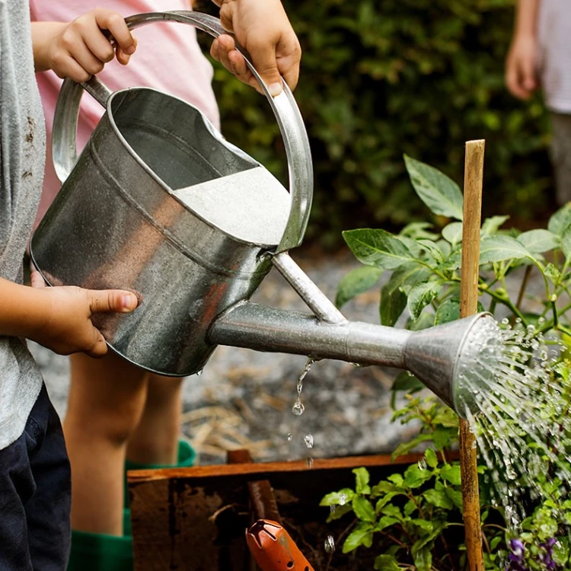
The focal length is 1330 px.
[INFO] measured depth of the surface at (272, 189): 1.4 metres
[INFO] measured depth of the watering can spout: 1.2 metres
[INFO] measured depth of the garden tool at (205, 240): 1.3 metres
